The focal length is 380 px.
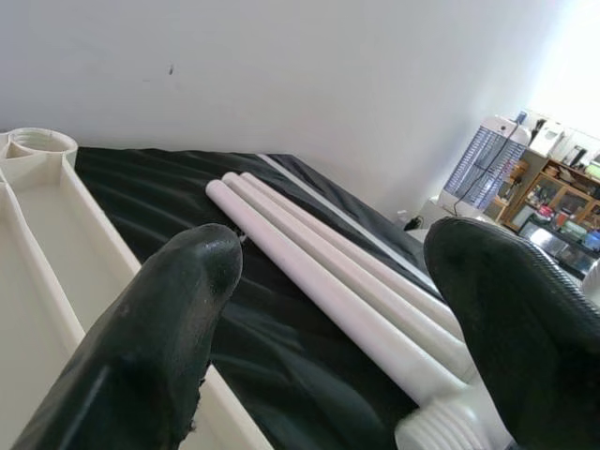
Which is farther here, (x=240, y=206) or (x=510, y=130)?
(x=510, y=130)

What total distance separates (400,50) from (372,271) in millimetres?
647

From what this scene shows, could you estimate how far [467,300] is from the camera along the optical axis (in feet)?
0.268

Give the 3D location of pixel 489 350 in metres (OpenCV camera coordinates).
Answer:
(0.037, 0.025, 0.076)

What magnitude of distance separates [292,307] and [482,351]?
288mm

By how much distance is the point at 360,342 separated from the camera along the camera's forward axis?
331 mm

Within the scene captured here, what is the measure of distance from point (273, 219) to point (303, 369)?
19.4 cm

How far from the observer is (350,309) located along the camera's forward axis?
342mm

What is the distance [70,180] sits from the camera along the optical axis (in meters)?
0.342

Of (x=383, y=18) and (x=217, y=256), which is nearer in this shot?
(x=217, y=256)

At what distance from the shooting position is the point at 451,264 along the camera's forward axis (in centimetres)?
8.7

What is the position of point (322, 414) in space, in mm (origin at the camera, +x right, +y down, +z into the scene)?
(14, 136, 271)

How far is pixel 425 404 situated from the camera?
299 millimetres

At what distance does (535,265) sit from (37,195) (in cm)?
40.5

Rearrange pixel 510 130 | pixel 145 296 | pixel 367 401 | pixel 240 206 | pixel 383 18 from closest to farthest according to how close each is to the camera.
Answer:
pixel 145 296
pixel 367 401
pixel 240 206
pixel 383 18
pixel 510 130

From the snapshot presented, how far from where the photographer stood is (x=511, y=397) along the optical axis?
0.071m

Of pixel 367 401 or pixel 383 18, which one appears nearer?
pixel 367 401

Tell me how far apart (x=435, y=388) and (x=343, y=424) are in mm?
83

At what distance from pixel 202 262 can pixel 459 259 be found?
5.5 cm

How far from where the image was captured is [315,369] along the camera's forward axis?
0.303 m

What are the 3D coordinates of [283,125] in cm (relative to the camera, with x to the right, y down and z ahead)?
(-4.2, -20.8, 80.2)

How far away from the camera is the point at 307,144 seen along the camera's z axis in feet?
2.806

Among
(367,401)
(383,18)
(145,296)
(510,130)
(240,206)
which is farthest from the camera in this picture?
(510,130)
